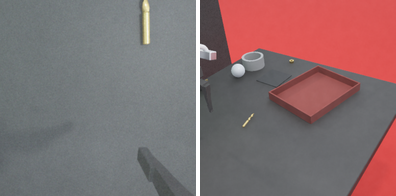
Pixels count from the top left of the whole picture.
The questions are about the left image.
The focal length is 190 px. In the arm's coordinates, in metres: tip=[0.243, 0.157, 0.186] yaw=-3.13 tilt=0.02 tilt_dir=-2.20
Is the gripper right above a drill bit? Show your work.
Drill bit: pixel (145, 9)
Going straight down, the gripper lands at: (72, 110)
Gap right in the image: about 0.079 m
Gap up in the image: about 0.112 m
Image right, in the arm's axes = (cos(yaw), sin(yaw)) = (cos(-3.13), sin(-3.13)) = (-1.000, -0.012)
Image up, in the arm's axes = (-sin(yaw), cos(yaw)) = (0.012, -1.000)
Move = gap right * image right + gap up * image up = 0.079 * (-1.000, -0.012) + 0.112 * (0.012, -1.000) = (-0.078, -0.113) m
Goal = tip + move = (0.243, 0.157) + (-0.078, -0.113) = (0.165, 0.044) m
Distance to move = sqrt((-0.078)^2 + (-0.113)^2) = 0.137 m
Lined up (within 0.02 m)? 0.137 >= 0.02, so no
